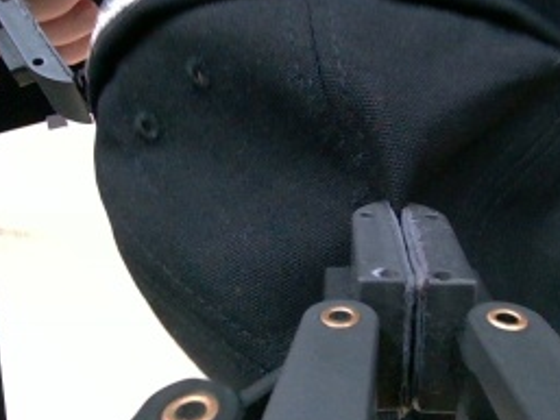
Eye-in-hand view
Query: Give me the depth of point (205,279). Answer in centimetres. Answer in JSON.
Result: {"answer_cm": 12.8}
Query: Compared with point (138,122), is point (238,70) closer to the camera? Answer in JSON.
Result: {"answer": true}
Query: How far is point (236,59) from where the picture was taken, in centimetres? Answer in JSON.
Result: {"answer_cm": 11.2}
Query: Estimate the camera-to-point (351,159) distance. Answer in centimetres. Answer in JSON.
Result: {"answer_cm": 11.3}
